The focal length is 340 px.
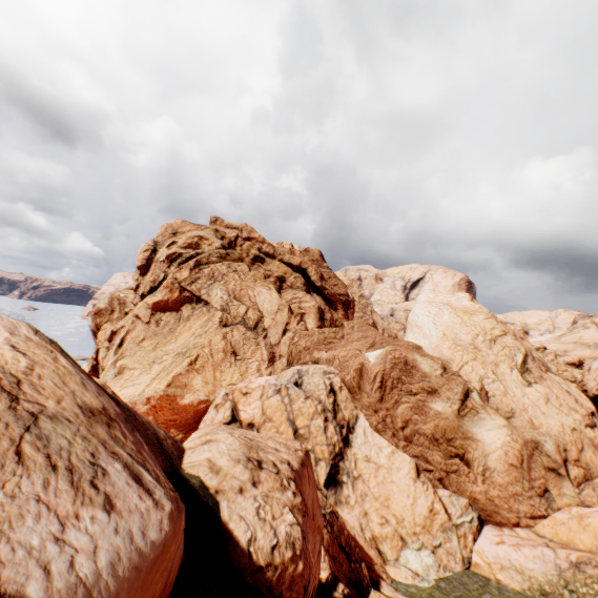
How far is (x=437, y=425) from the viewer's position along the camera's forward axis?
2698cm

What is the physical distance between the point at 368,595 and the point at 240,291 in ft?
95.4

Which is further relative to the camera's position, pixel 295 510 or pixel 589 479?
pixel 589 479

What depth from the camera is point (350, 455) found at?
26741mm

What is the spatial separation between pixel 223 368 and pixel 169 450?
2721 cm

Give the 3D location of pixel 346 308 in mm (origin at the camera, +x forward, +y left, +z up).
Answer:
(54107, -7578, -1492)

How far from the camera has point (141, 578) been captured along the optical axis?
335 cm

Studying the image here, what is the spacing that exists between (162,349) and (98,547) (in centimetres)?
3474

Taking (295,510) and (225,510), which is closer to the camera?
(225,510)

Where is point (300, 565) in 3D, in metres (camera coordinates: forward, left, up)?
(6.32, -0.02, -4.86)

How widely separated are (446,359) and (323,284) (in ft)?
64.7

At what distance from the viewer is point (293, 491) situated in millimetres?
8082

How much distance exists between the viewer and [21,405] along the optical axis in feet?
13.0

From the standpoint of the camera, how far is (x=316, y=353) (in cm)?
3444

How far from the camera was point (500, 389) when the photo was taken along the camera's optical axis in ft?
104

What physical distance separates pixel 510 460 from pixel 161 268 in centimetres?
3834

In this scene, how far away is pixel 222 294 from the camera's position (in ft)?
127

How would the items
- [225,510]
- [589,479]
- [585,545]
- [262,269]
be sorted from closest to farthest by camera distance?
[225,510], [585,545], [589,479], [262,269]

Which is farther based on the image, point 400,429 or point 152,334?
point 152,334

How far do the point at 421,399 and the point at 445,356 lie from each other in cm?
980

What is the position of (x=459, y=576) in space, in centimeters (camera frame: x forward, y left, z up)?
(2159, -996, -1717)

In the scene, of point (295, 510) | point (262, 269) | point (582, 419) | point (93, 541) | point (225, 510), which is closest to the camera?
point (93, 541)

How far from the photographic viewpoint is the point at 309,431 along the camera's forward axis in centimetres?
2683
